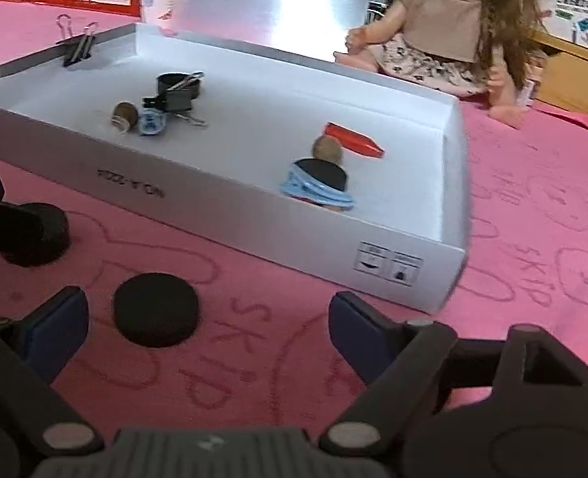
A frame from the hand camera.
checking depth order, the spot at pixel <372, 51> or the spot at pixel <217, 227> nearer the camera?
the spot at pixel <217, 227>

In this picture, how far from the camera is the spot at pixel <577, 313>?
23 cm

Give the 3D distance separating the spot at pixel <577, 313> and the spot at pixel <45, 410>.
25 cm

